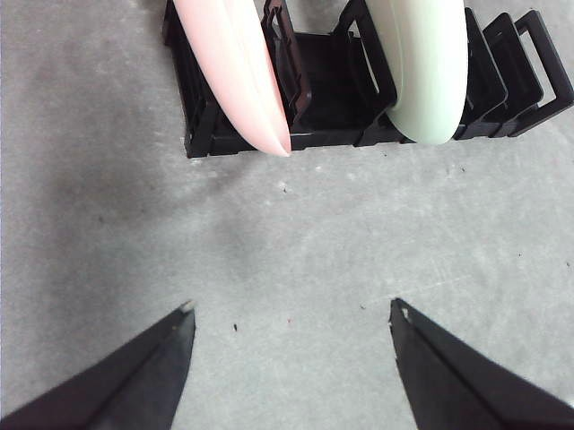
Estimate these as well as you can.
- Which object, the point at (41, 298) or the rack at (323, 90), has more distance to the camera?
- The rack at (323, 90) is further away.
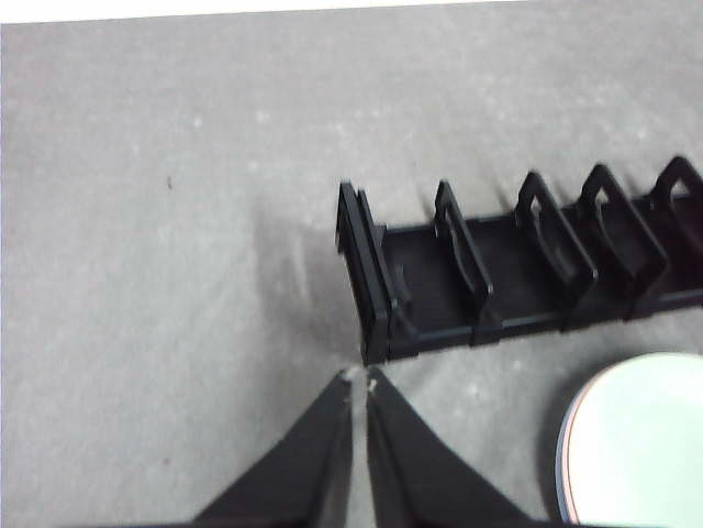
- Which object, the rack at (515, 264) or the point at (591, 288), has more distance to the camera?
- The rack at (515, 264) is further away.
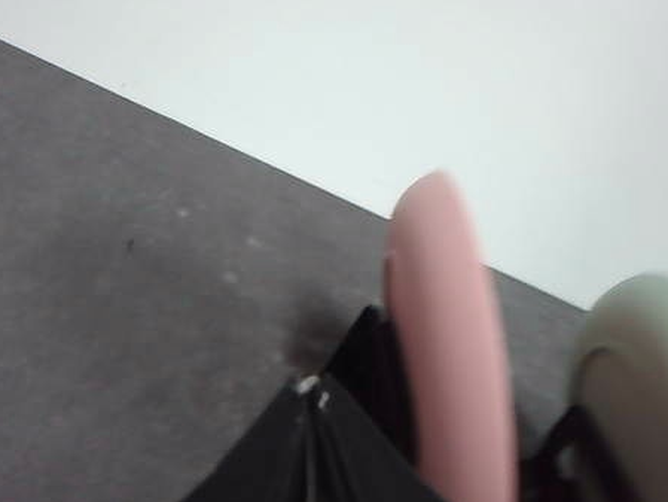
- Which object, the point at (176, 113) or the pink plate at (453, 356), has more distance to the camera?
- The point at (176, 113) is further away.
